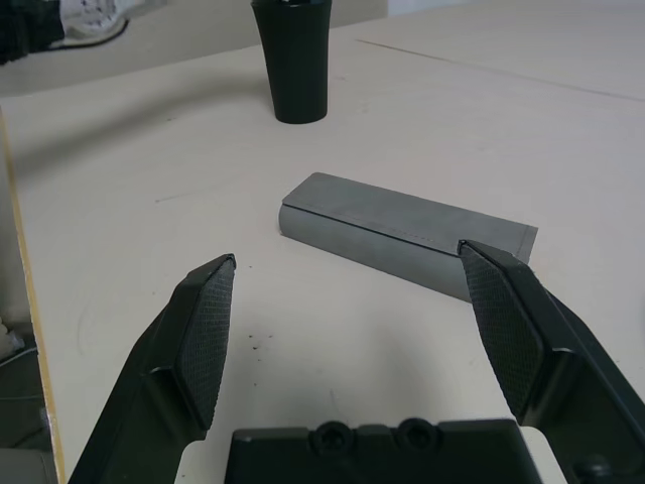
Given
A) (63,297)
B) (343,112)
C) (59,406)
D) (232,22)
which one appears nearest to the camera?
(59,406)

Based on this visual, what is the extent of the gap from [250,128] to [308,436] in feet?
1.276

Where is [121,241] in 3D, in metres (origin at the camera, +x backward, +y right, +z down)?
(-0.275, -0.137, 0.000)

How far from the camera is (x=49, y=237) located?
28.2cm

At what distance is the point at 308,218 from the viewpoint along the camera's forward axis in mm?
249

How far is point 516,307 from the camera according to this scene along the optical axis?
0.091 m

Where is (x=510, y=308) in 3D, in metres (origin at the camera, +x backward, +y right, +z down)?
(-0.094, 0.046, 0.016)

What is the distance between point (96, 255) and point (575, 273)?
30.5 centimetres

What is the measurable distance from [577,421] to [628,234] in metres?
0.247

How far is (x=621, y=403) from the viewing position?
0.067 m

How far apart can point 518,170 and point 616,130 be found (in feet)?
0.466

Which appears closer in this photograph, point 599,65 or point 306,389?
point 306,389

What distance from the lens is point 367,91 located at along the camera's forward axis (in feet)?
1.581

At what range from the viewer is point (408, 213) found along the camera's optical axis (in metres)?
0.239

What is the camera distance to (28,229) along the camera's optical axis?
29.1cm

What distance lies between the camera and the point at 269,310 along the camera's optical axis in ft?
0.731

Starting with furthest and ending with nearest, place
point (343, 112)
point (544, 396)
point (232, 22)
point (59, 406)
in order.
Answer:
point (232, 22) > point (343, 112) > point (59, 406) > point (544, 396)

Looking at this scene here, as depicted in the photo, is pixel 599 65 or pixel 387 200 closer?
pixel 387 200

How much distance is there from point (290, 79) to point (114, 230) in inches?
8.68

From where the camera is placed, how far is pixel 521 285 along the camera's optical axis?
0.095 m

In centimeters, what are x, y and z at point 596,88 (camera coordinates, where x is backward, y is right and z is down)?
(-46.2, 32.9, -18.1)

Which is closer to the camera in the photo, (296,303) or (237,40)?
(296,303)

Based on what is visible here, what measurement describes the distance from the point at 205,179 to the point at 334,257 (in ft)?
0.487
